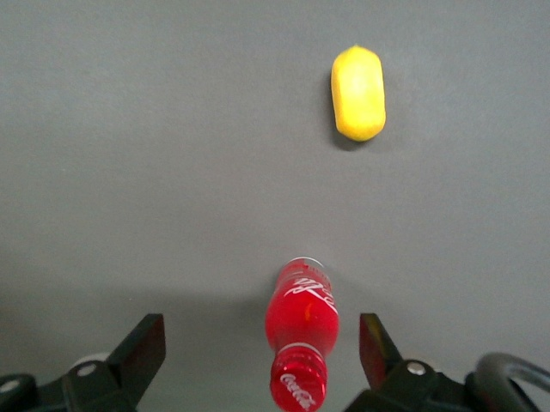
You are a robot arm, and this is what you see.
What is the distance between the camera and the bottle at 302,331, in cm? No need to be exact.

19 centimetres.

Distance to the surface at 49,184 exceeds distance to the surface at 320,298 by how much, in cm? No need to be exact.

13 centimetres.

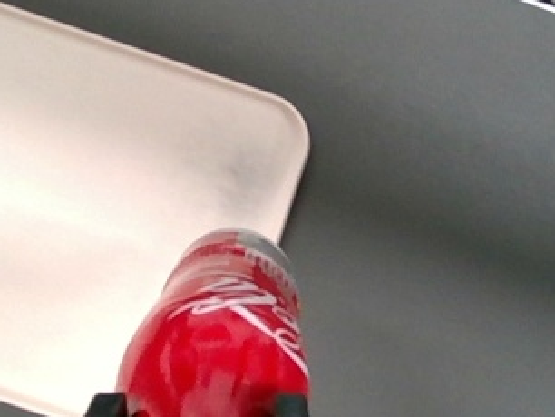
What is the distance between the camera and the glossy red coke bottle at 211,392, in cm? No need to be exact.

14 centimetres.

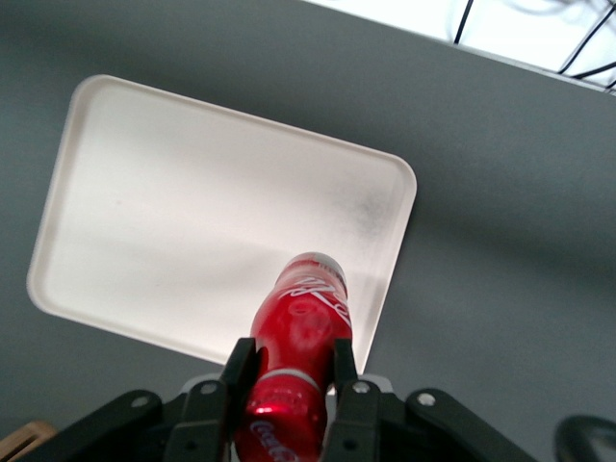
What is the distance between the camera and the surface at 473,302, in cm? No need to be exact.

41 centimetres.

